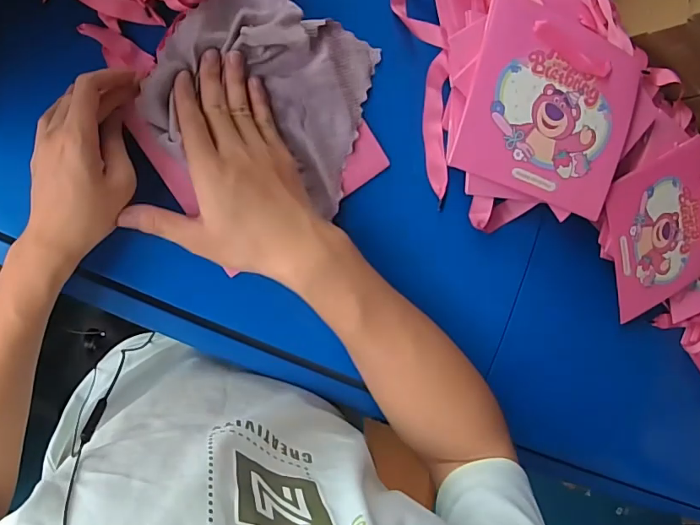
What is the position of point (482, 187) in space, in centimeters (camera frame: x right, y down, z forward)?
(12.0, -6.7, 45.3)

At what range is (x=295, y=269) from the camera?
1.173 ft

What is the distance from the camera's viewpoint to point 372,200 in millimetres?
447

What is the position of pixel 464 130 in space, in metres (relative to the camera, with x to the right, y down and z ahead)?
(0.101, -0.113, 0.433)

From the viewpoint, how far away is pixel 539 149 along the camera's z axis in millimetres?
443

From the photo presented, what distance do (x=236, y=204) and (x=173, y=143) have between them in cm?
7.4

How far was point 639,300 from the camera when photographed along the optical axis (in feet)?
1.758

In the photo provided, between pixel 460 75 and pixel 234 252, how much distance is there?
248mm

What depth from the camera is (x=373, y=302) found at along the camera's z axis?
0.366 metres

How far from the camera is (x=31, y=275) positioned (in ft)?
0.976

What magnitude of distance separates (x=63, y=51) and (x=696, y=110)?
0.668 metres

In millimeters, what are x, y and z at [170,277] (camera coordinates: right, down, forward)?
(-132, 10, 370)

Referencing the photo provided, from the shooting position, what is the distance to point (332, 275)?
0.359 metres

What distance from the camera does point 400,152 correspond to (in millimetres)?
454

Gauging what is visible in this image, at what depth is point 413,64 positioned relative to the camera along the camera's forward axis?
461 mm

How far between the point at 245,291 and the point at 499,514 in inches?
9.62

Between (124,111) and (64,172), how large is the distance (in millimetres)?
79

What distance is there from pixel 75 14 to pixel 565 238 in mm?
503
